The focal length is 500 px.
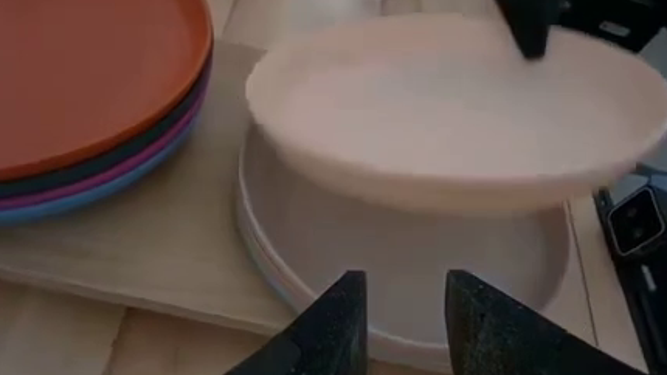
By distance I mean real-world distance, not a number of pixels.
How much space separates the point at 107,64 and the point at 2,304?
132mm

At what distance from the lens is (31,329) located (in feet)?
0.830

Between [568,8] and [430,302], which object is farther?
[568,8]

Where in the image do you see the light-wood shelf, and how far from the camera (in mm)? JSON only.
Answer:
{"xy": [100, 244], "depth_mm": 233}

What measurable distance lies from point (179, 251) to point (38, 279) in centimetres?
5.8

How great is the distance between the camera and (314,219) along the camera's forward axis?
0.898 feet

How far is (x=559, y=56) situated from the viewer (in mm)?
274

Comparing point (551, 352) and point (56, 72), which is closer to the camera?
point (551, 352)

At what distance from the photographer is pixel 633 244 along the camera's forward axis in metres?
0.355

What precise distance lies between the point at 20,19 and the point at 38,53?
0.026 m

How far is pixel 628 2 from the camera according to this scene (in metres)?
0.687

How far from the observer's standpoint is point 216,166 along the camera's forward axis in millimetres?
280

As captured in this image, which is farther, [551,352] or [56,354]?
[56,354]

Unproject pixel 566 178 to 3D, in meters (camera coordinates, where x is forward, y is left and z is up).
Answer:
(0.177, -0.085, 0.003)

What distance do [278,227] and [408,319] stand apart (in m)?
0.082

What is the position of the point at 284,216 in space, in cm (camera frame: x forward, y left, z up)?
(26.9, 2.5, -1.5)

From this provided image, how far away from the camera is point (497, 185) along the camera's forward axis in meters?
0.178

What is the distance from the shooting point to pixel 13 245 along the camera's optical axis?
0.222 meters
